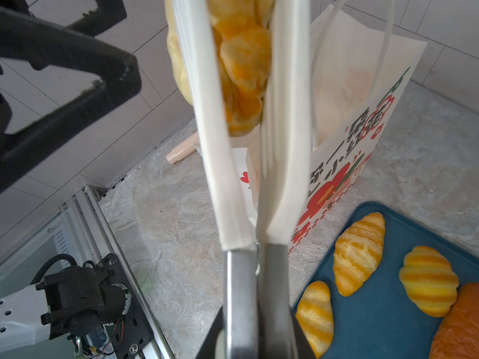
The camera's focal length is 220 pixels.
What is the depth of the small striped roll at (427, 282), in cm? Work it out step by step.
Actual size ≈ 7.5 cm
Endpoints: (410, 300), (448, 262)
Size in the image = sqrt((448 - 410)^2 + (300 - 262)^2) = 54 px
Distance = focal length * actual size / size in the image = 220 * 7.5 / 54 = 30.6 cm
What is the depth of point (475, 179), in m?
0.391
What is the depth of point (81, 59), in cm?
8.4
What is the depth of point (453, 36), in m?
0.406
